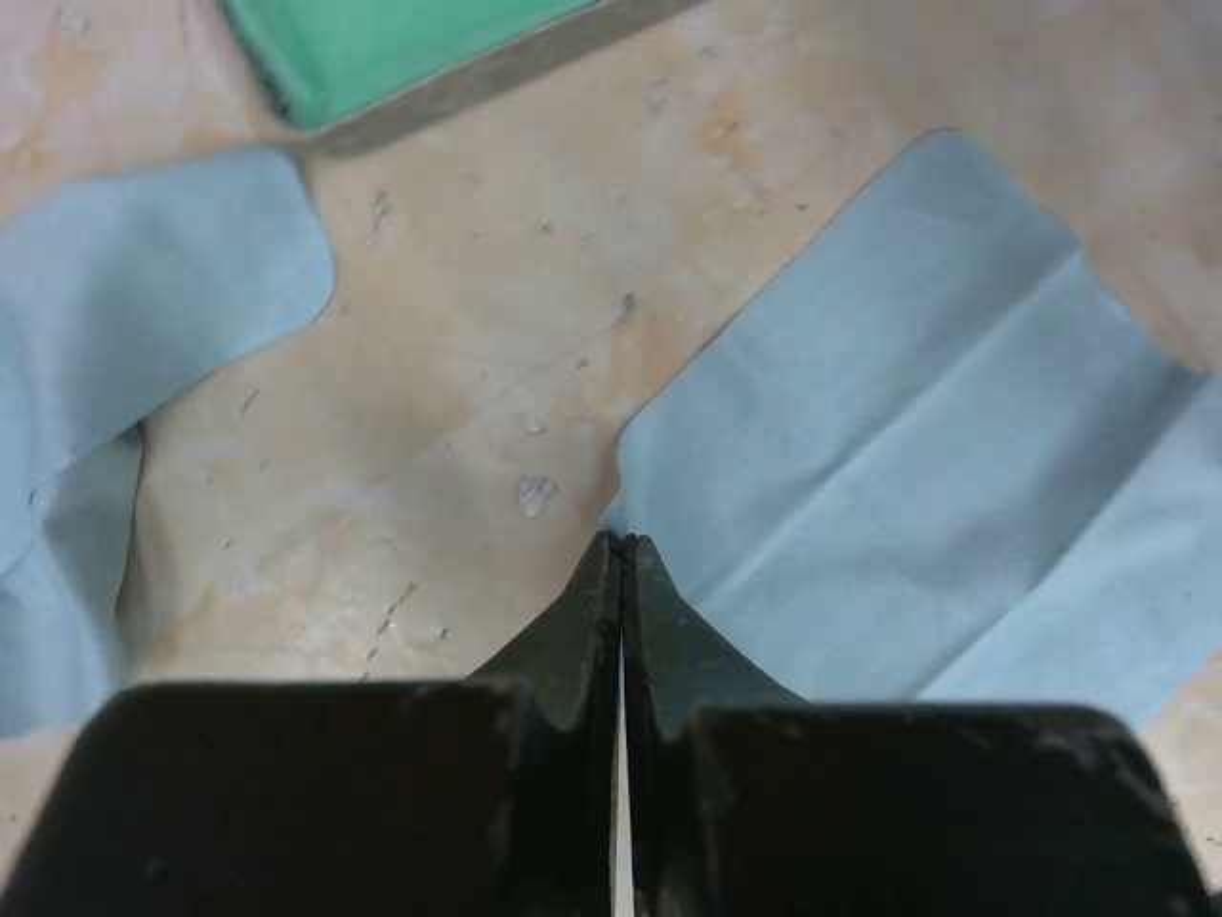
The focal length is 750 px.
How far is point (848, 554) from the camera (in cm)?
16.0
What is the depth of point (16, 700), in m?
0.16
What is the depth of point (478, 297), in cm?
15.3
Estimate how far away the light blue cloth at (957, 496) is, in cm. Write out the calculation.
Actual size ≈ 12.8 cm
Endpoints: (758, 297), (1162, 701)
Size in pixels = √((1162 - 758)² + (701 - 297)²) = 571 px
Depth = focal length × actual size / size in pixels = 750 × 12.8 / 571 = 16.8 cm
